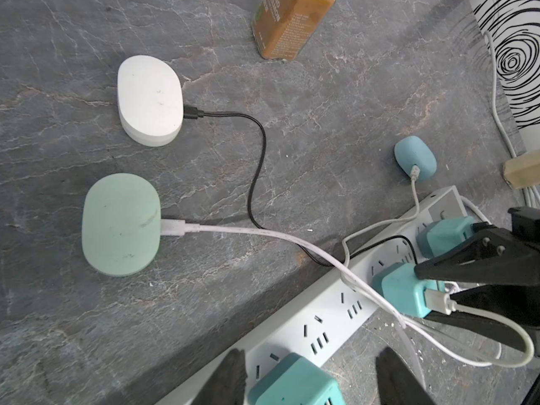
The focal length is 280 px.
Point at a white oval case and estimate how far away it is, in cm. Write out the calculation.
Position in the image: (150, 100)
Edges: (148, 56), (152, 146)
Span in the image = √((152 - 148)² + (146 - 56)²) = 90 px
Actual span ≈ 6.1 cm
Distance from the camera = focal length × actual span / span in the image = 280 × 6.1 / 90 = 19.0 cm
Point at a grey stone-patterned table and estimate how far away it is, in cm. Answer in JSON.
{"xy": [41, 31], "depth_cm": 19.3}
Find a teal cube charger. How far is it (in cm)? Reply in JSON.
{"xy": [399, 289], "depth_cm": 24.3}
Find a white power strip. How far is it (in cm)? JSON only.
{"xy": [304, 337], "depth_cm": 21.1}
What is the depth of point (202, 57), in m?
0.254
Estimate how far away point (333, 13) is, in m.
0.375
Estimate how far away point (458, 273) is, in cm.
21.1
